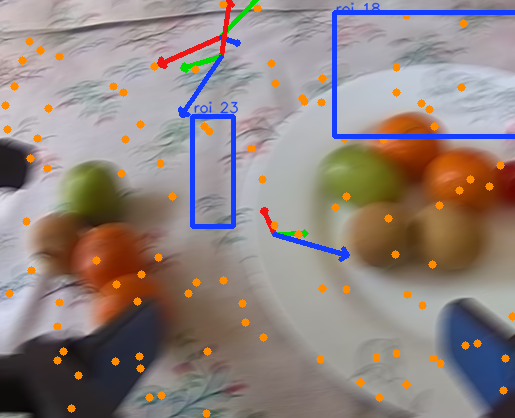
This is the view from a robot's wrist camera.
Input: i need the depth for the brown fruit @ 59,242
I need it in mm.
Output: Depth: 247 millimeters.
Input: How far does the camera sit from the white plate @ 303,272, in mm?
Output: It's 230 millimeters away.
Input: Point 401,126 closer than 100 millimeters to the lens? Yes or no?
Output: No
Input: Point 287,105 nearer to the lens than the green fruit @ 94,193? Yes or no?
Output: No
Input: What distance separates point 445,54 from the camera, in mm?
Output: It's 340 millimeters away.
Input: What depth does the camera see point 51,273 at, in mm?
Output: I'd estimate 264 millimeters.
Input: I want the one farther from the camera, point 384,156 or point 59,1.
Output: Point 59,1 is more distant.
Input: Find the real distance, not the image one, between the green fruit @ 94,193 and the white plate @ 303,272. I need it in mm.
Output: Around 107 millimeters, point to point.
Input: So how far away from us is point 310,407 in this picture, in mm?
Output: Estimated at 202 millimeters.
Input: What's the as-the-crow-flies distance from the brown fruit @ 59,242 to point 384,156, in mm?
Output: Approximately 154 millimeters.
